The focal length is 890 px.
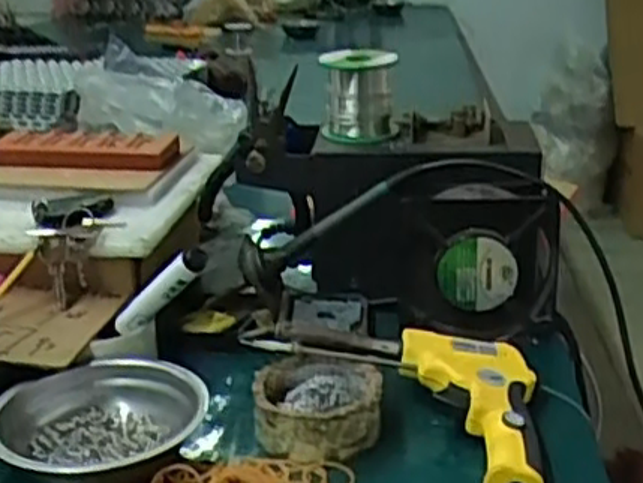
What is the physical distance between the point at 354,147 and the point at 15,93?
77.1cm

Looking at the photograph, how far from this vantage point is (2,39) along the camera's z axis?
2765 millimetres

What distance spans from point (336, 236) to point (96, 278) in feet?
0.61

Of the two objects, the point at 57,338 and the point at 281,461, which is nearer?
the point at 281,461

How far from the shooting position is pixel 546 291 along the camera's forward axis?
67.9 centimetres

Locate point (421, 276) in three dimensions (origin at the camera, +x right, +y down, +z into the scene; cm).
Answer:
(8.1, 2.9, 71.5)

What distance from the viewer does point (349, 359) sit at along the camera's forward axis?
0.61m

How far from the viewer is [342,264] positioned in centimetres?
72.5

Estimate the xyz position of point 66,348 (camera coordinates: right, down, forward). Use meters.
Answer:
(-0.172, 0.072, 0.607)

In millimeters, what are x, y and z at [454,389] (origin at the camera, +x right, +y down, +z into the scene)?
(87, 96, 572)

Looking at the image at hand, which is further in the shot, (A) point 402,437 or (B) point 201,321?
(B) point 201,321

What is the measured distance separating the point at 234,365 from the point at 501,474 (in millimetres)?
277

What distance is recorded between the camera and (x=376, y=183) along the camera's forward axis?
0.70m

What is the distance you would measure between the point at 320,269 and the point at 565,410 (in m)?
0.23

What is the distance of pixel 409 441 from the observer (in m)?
0.57

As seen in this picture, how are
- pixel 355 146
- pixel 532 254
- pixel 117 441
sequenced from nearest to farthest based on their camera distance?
pixel 117 441
pixel 532 254
pixel 355 146

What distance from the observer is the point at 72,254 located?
0.67 metres

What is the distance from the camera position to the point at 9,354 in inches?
23.54

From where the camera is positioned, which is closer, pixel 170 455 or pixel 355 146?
pixel 170 455

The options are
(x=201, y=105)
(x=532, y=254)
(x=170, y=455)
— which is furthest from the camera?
(x=201, y=105)

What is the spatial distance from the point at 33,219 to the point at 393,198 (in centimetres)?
27.9

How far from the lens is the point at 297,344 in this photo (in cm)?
60.4

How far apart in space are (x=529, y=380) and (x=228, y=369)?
24.5cm
